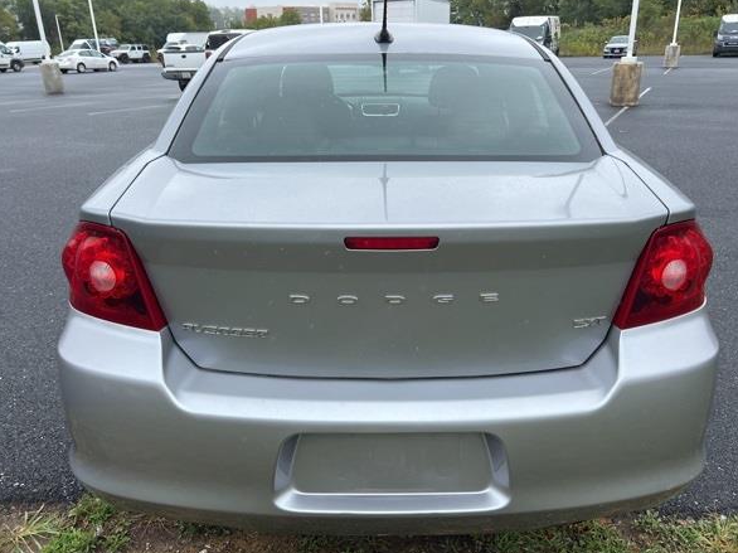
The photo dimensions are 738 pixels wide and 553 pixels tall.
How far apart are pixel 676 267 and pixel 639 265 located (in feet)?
0.41

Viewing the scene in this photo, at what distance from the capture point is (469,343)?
5.12ft

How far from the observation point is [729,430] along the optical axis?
2.62 metres

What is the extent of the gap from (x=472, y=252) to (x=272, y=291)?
1.60ft

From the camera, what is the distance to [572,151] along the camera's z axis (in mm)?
2002

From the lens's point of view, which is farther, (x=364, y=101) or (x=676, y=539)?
(x=364, y=101)

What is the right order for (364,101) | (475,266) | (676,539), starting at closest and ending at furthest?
(475,266), (676,539), (364,101)

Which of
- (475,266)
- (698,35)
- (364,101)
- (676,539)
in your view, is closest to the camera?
(475,266)

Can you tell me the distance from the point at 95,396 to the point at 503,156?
1327 millimetres

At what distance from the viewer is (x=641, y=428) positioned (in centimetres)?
154

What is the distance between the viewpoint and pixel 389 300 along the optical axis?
1519 mm

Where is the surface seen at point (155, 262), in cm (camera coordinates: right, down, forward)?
(-52, -3, 156)

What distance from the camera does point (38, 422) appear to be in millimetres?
2753

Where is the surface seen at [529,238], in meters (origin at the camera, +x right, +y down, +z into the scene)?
(0.37, -0.09, 1.46)

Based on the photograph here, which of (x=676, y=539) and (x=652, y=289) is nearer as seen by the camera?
(x=652, y=289)

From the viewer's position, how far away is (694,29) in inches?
1838

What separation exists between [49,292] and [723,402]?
391 centimetres

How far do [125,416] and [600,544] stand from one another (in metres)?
1.54

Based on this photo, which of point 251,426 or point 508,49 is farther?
point 508,49

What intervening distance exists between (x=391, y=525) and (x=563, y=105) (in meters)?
1.54

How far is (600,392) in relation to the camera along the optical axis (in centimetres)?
153

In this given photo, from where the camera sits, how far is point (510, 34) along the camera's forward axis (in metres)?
2.91

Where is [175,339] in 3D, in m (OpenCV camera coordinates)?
(-0.49, 0.16, 1.61)
